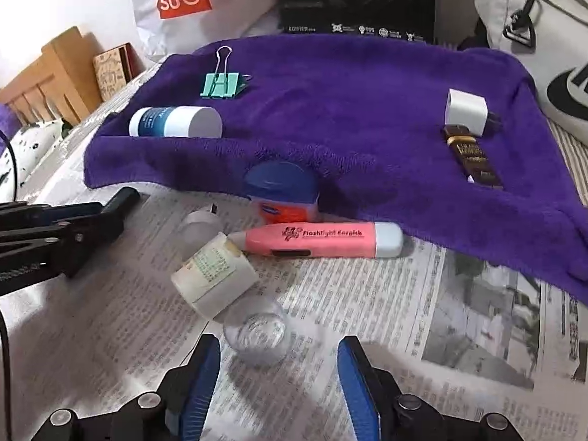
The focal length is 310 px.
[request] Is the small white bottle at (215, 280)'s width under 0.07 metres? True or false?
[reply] true
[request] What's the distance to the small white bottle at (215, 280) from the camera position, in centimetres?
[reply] approximately 13.0 centimetres
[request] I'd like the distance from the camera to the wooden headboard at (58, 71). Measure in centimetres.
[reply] approximately 57.2 centimetres
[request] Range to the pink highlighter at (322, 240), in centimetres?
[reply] approximately 14.4 centimetres
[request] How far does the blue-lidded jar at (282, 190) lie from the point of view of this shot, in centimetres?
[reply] approximately 13.9 centimetres
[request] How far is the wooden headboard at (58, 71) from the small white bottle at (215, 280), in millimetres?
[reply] approximately 928 millimetres
